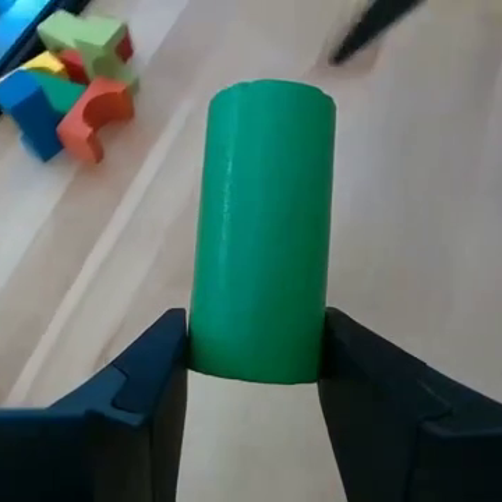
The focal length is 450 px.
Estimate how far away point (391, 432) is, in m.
0.067
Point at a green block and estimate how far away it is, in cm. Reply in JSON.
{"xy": [62, 91], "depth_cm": 35.6}
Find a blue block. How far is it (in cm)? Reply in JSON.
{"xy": [18, 95], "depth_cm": 31.6}
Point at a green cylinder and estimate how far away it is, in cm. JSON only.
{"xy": [264, 230], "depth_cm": 9.1}
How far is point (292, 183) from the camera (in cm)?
9.3
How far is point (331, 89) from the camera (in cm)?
36.7
